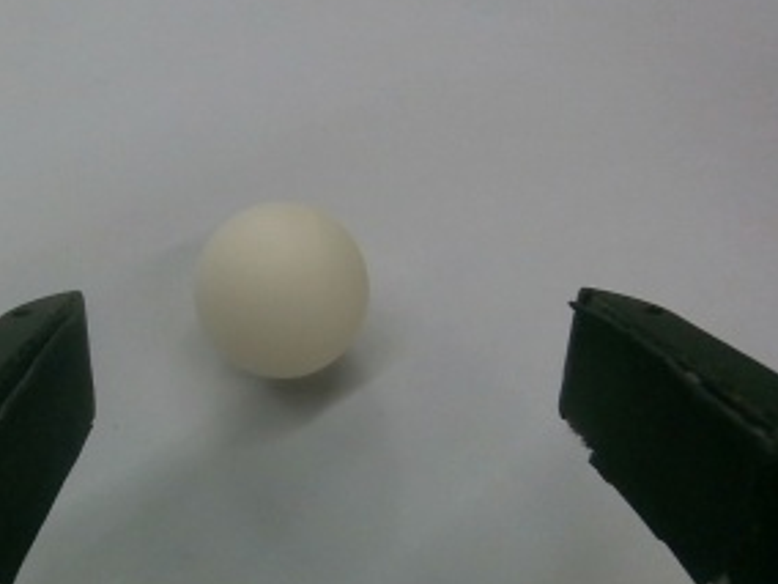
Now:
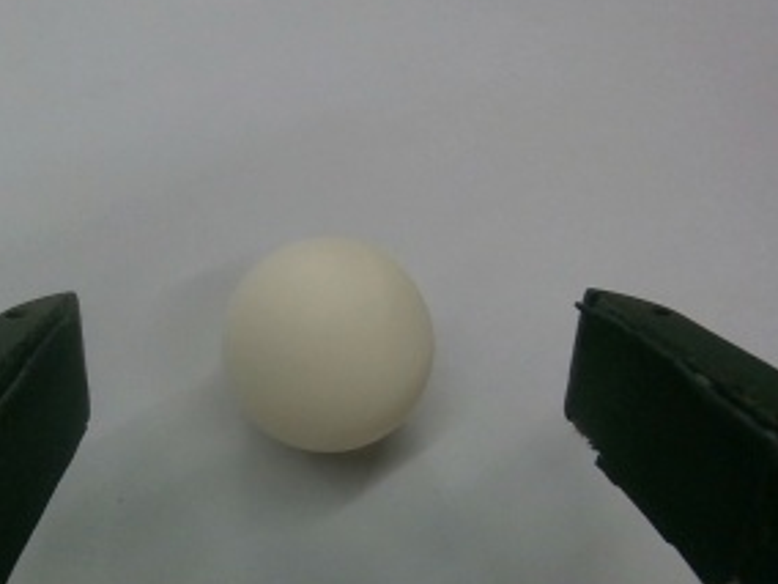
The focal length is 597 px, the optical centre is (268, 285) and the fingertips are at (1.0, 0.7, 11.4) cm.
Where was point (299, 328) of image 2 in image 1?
[256, 278]
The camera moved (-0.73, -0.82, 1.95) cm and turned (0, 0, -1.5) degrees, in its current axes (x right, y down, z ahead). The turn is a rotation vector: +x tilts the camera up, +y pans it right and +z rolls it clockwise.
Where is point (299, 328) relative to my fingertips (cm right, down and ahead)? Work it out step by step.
In image 1: (256, 278)
Lens distortion: small
With the camera's turn undone = (256, 278) rotated by (0, 0, 1.5) degrees = (256, 278)
Disparity in y = 278 − 328 = -50 px
Pixels from centre = 278 − 285 = -7 px
Depth = (focal length × move down − pixels from centre × move ahead) ÷ disparity = (597 × (-0.82) − (-7) × 1.95) ÷ (-50) = (-489.54 − (-13.65)) ÷ (-50) = -475.89 ÷ (-50) = 9.5 cm
Right of the camera = (x − centre x) × depth ÷ focal length = (299 − 268) × 9.5 ÷ 597 = 0.5 cm
Down from the camera = (y − centre y) × depth ÷ focal length = (328 − 285) × 9.5 ÷ 597 = 0.7 cm
From the fingertips = (right, down, depth) − fingertips = (0.5, 0.7, 9.5) − (1.0, 0.7, 11.4) = (-0.5, 0.0, -1.9) cm
Would closing now pinch that exact spot? yes
